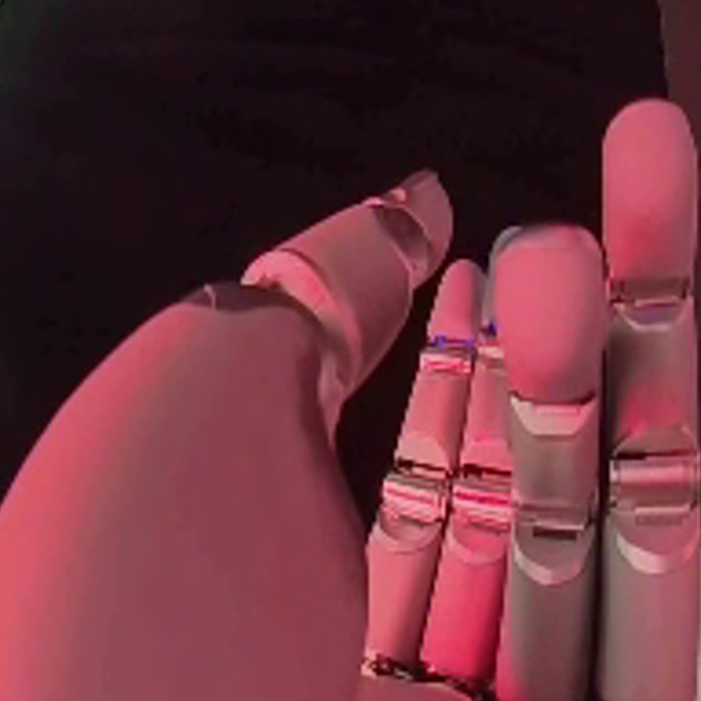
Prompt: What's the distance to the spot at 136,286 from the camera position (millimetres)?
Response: About 699 mm

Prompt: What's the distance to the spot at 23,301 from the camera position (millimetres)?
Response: About 748 mm

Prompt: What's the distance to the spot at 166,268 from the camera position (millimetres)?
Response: About 698 mm

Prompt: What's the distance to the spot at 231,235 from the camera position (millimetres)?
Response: About 693 mm

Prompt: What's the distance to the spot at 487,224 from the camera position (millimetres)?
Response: About 631 mm

